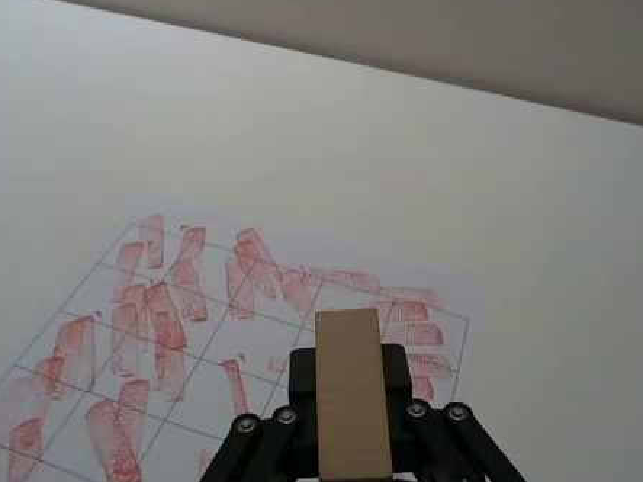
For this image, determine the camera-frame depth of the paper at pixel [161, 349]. Close to 0.292 m.
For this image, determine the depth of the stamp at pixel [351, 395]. Close to 0.143 m.
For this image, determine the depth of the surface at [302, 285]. Close to 0.322 m.
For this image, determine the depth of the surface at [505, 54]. Close to 0.421 m.
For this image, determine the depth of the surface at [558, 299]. Close to 0.321 m.
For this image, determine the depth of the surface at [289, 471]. Close to 0.138 m.
